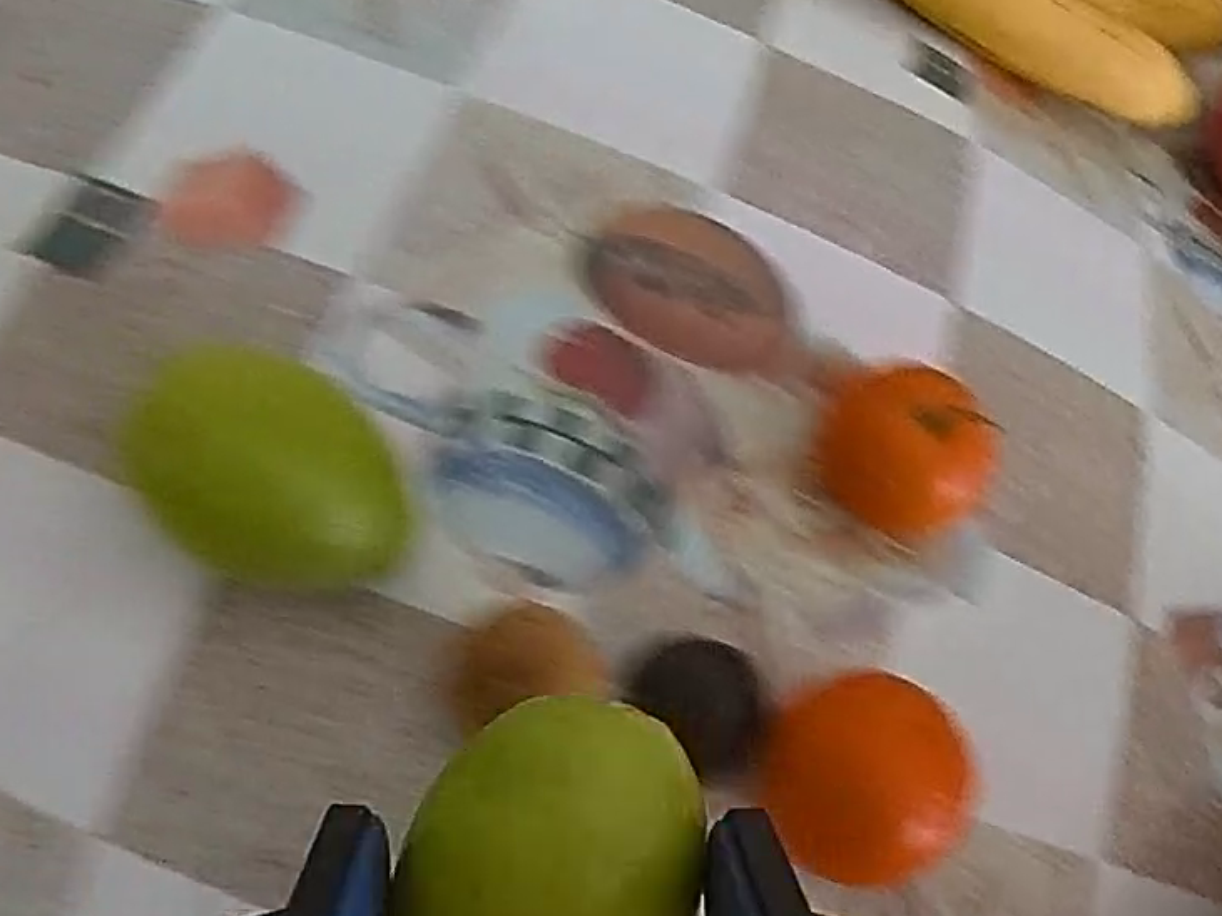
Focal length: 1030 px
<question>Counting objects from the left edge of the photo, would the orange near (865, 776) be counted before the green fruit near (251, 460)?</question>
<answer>No.</answer>
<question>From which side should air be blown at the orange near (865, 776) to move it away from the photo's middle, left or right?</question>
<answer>Left.</answer>
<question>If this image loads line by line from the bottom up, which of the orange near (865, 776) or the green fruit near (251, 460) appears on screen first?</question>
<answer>The orange.</answer>
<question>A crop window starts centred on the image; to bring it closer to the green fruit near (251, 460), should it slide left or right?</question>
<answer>Left.</answer>
